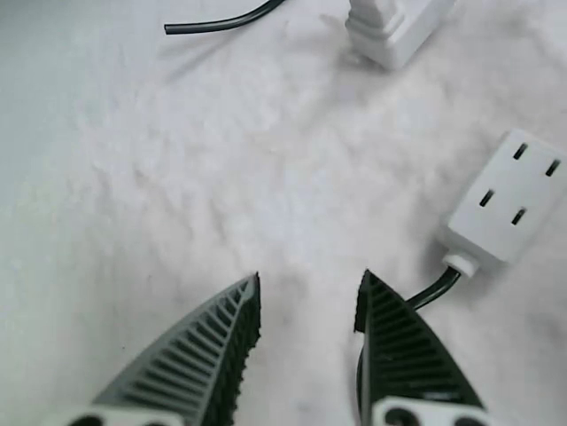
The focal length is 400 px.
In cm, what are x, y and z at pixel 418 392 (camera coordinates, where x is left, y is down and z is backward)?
(-2.7, 3.6, -8.1)

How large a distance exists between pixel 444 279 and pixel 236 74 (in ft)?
0.462

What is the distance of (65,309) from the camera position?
0.638 ft

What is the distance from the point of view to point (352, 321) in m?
0.159

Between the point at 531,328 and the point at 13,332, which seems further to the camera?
the point at 13,332

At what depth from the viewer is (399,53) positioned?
0.173m

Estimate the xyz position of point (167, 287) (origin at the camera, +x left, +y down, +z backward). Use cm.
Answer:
(5.4, 3.4, -18.4)

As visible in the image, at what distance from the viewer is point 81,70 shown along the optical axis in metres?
0.237

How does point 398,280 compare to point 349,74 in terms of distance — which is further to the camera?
point 349,74

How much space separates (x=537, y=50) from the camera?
0.560 ft

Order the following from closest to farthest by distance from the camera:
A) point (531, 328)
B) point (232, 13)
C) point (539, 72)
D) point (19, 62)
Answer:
point (531, 328) < point (539, 72) < point (232, 13) < point (19, 62)

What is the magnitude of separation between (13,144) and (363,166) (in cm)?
20.3

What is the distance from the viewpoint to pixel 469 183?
0.151m

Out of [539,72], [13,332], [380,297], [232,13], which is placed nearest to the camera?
[380,297]

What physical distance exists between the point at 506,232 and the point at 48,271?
207mm

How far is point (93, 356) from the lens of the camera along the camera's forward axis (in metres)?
0.184

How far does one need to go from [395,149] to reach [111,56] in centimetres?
17.3

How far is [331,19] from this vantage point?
7.94 inches

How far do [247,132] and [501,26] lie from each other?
0.124 meters

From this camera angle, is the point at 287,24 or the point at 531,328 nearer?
the point at 531,328

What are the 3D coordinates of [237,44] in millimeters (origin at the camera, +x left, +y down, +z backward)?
(25, -89, -213)

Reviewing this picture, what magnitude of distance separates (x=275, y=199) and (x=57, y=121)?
14.3cm

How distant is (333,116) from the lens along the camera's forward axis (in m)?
0.187
